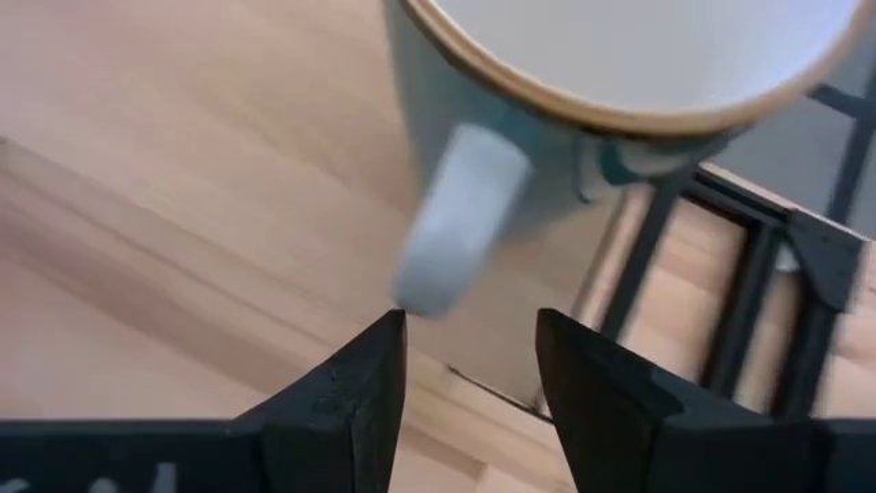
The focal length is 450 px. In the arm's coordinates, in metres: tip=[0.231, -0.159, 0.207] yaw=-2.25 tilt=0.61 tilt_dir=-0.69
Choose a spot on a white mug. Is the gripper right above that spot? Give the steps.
White mug: pixel (570, 95)
Spot straight below the gripper: (458, 339)
Gap right in the picture ≈ 0.011 m
Gap up in the picture ≈ 0.032 m
Picture right, in the arm's axes = (cos(yaw), sin(yaw)) = (cos(-2.25), sin(-2.25)) = (-0.628, -0.778)
Picture up, in the arm's axes = (-sin(yaw), cos(yaw)) = (0.778, -0.628)
Move = gap right × picture right + gap up × picture up = 0.011 × (-0.628, -0.778) + 0.032 × (0.778, -0.628) = (0.018, -0.029) m
New position = tip + move = (0.231, -0.159) + (0.018, -0.029) = (0.249, -0.188) m
Distance to move = √(0.018² + (-0.029)²) = 0.034 m
Lined up (within 0.02 m)? 0.034 ≥ 0.02, so no
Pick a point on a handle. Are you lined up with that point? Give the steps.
Handle: pixel (485, 169)
Spot straight below the gripper: (458, 339)
Gap right in the picture ≈ -0.001 m
Gap up in the picture ≈ 0.028 m
Picture right, in the arm's axes = (cos(yaw), sin(yaw)) = (cos(-2.25), sin(-2.25)) = (-0.628, -0.778)
Picture up, in the arm's axes = (-sin(yaw), cos(yaw)) = (0.778, -0.628)
Move = gap right × picture right + gap up × picture up = -0.001 × (-0.628, -0.778) + 0.028 × (0.778, -0.628) = (0.022, -0.017) m
New position = tip + move = (0.231, -0.159) + (0.022, -0.017) = (0.253, -0.176) m
Distance to move = √(0.022² + (-0.017)²) = 0.028 m
Lined up (within 0.02 m)? 0.028 ≥ 0.02, so no
